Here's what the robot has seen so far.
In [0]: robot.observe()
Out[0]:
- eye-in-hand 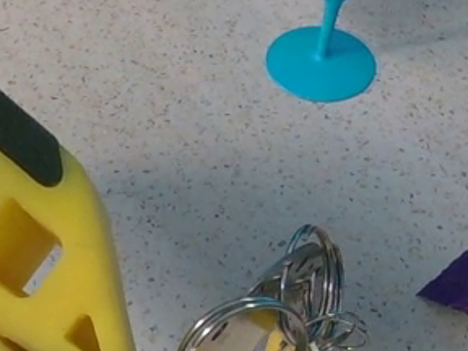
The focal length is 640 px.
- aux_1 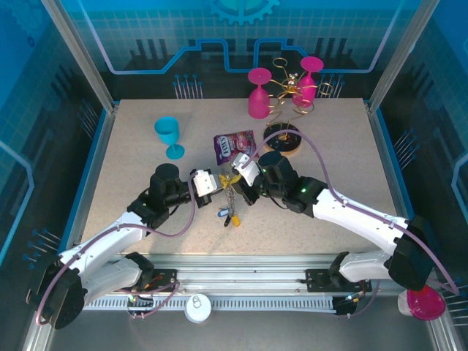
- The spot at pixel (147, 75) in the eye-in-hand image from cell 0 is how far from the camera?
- 45.0 cm.
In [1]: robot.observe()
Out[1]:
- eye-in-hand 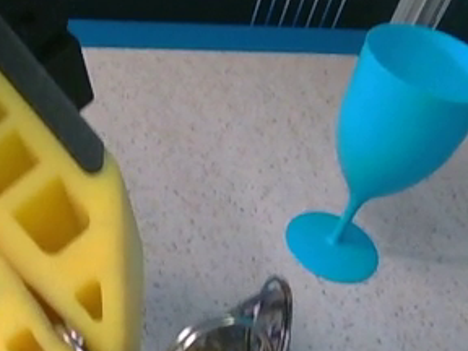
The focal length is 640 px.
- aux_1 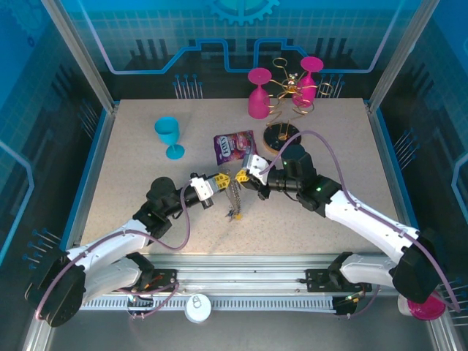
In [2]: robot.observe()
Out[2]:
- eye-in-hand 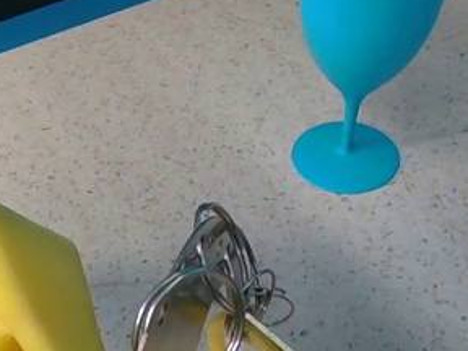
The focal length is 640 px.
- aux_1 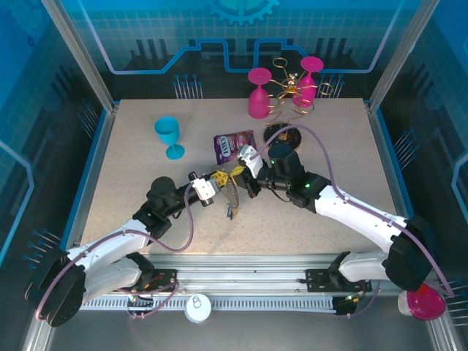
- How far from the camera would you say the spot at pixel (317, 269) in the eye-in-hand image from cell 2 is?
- 40.4 cm.
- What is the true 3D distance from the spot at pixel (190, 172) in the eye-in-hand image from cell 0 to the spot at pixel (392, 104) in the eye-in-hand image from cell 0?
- 14.5 cm.
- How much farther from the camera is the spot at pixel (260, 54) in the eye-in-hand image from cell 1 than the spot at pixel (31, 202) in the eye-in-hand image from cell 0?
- 63.9 cm.
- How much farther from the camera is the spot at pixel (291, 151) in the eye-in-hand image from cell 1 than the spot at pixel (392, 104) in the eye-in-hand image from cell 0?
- 15.1 cm.
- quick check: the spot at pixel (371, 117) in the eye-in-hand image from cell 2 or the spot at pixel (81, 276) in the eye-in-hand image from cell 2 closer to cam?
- The spot at pixel (81, 276) in the eye-in-hand image from cell 2.
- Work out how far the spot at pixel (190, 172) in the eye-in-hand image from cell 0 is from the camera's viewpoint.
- 39.7 cm.
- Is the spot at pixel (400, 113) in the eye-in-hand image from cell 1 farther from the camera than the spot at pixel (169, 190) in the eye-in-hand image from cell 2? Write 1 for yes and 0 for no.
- 0
